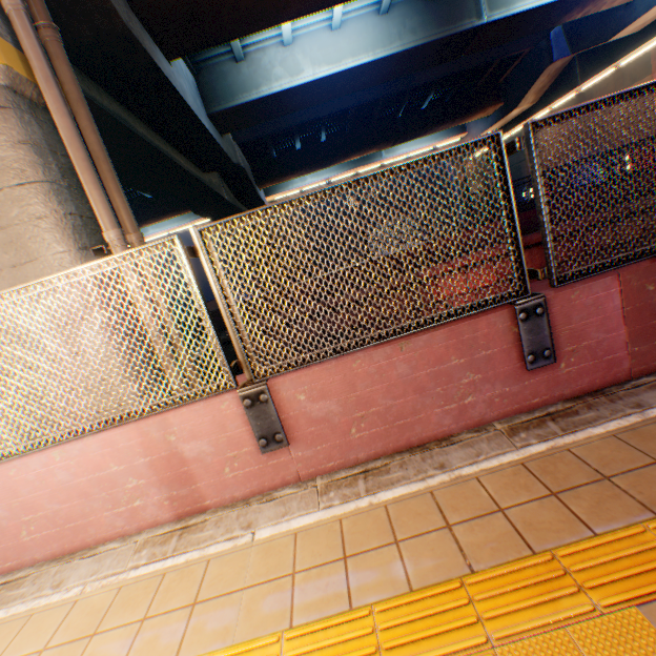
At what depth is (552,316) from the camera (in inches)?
110

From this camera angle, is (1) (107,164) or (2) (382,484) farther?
(1) (107,164)

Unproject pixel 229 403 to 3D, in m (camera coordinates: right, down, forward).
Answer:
(-0.82, 0.63, 2.78)

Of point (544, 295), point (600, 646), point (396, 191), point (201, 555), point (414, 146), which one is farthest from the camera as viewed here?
point (396, 191)

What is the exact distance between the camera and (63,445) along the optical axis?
110 inches

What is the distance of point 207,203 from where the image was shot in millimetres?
18251

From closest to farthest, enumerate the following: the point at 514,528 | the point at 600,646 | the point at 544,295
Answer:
1. the point at 600,646
2. the point at 514,528
3. the point at 544,295

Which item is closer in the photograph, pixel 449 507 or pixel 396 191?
pixel 449 507

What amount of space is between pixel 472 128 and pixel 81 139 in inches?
1205

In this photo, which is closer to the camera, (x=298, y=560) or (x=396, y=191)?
(x=298, y=560)

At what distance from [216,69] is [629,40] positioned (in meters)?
18.7

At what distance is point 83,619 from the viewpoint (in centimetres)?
229

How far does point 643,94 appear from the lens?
2.33 m

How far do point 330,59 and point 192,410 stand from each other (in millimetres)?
13913

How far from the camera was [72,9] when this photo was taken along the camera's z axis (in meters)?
5.88

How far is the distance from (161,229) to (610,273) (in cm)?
3155

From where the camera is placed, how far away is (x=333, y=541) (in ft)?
7.49

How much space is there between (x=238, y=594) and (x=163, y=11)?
34.4ft

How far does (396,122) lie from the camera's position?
22912mm

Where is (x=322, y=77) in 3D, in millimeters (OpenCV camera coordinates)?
(-213, -9018, 12211)

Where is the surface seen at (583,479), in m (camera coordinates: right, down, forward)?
(1.64, 0.98, 2.16)

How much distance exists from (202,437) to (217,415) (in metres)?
0.24

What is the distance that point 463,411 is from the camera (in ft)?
9.54
